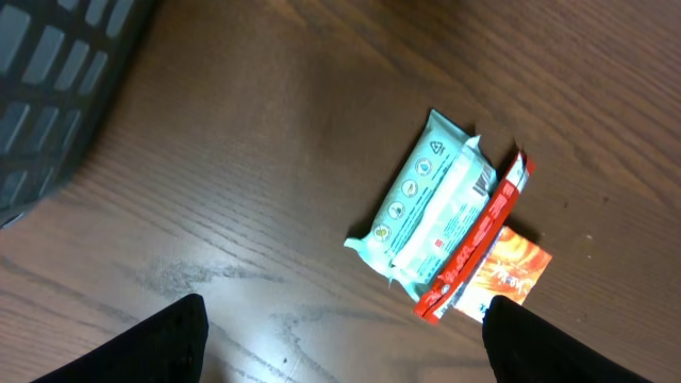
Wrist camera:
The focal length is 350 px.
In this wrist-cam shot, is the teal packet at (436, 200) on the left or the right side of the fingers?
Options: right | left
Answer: right
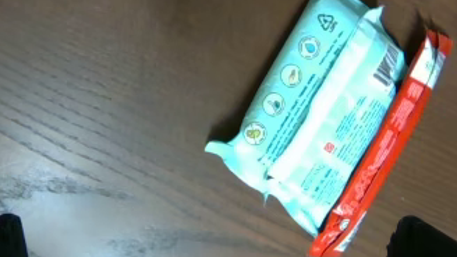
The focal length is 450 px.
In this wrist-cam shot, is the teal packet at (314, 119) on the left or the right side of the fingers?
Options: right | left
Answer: right
